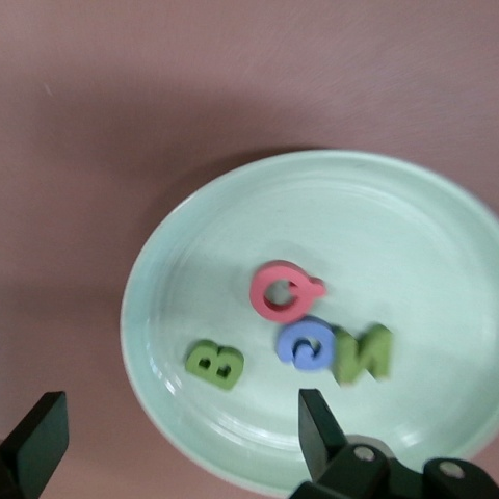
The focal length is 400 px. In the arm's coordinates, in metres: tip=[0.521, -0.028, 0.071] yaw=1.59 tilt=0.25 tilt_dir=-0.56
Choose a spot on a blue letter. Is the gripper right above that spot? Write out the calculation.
Blue letter: pixel (306, 343)
Going straight down, the gripper lands at: (205, 320)
Error right in the picture ≈ 0.055 m
Error up in the picture ≈ -0.008 m
Picture right, in the arm's axes = (cos(yaw), sin(yaw)) = (cos(1.59), sin(1.59)) = (-0.019, 1.000)
Picture up, in the arm's axes = (-sin(yaw), cos(yaw)) = (-1.000, -0.019)
Move = error right × picture right + error up × picture up = 0.055 × (-0.019, 1.000) + (-0.008) × (-1.000, -0.019) = (0.007, 0.055) m
Target = tip + move = (0.521, -0.028) + (0.007, 0.055) = (0.528, 0.027) m
Length of the move = √(0.007² + 0.055²) = 0.055 m
Lined up (within 0.02 m)? 0.055 ≥ 0.02, so no
